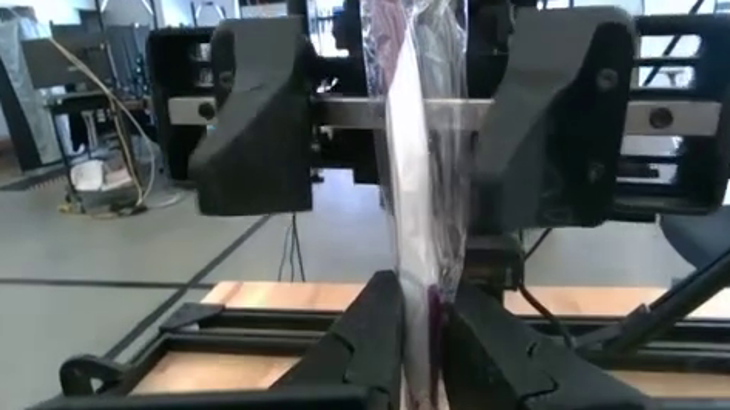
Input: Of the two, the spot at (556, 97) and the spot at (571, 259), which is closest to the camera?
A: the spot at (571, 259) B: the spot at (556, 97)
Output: B
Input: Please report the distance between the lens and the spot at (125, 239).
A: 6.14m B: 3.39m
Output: B
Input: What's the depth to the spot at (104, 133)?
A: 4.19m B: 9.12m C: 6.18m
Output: A
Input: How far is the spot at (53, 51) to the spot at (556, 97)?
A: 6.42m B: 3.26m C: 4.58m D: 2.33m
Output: C
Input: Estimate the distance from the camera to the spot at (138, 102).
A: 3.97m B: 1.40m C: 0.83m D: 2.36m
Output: A
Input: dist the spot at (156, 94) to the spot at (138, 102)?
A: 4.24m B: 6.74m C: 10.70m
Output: A
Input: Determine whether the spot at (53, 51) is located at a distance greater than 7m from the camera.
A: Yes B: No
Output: B
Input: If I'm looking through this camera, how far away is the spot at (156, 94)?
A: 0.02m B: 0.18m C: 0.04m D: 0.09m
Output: B
